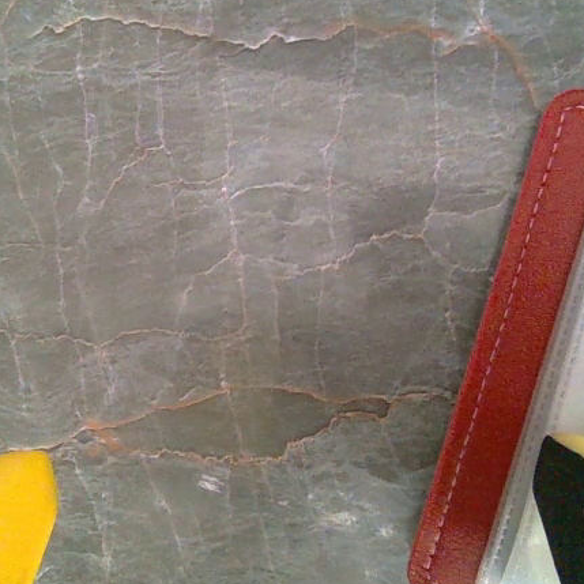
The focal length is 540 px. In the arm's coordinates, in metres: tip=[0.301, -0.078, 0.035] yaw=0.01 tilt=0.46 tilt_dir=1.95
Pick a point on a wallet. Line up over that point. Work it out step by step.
Wallet: at (466, 523)
Spot straight below the gripper: (314, 418)
Offset right in the image ≈ 0.032 m
Offset up in the image ≈ -0.021 m
Image right, in the arm's axes = (cos(yaw), sin(yaw)) = (cos(0.01), sin(0.01)) = (1.000, 0.010)
Image up, in the arm's axes = (-sin(yaw), cos(yaw)) = (-0.010, 1.000)
Move = offset right · image right + offset up · image up = 0.032 · (1.000, 0.010) + (-0.021) · (-0.010, 1.000) = (0.032, -0.021) m
Target = tip + move = (0.301, -0.078) + (0.032, -0.021) = (0.333, -0.099) m
Length of the move = √(0.032² + (-0.021)²) = 0.038 m
Lined up before moving (within 0.02 m)? 0.038 ≥ 0.02, so no
